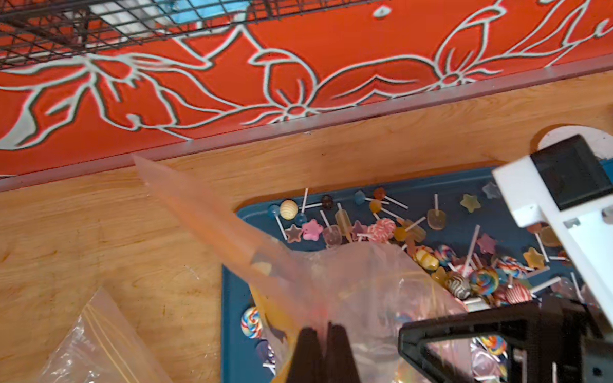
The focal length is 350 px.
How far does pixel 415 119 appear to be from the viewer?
0.463m

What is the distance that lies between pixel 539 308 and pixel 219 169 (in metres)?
0.376

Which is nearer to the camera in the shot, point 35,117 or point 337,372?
point 337,372

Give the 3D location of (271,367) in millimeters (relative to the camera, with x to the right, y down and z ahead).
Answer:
(-34, 159, 362)

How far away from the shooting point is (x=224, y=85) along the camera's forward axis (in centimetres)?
42.7

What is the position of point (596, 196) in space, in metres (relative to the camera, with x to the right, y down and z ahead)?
(0.146, 0.002, 0.170)

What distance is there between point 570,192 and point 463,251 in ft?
0.729

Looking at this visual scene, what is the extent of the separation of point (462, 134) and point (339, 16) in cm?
22.0

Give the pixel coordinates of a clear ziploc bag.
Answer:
(351, 288)

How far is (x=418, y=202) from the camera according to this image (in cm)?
41.4

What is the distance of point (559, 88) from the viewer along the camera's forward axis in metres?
0.462

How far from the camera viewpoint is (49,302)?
0.413 m

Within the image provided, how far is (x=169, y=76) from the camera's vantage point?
400mm

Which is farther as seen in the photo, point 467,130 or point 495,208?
point 467,130

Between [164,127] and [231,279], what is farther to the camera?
[164,127]

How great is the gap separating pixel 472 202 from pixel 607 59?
1.137ft

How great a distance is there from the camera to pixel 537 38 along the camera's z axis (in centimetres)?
44.8

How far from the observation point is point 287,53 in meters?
0.402
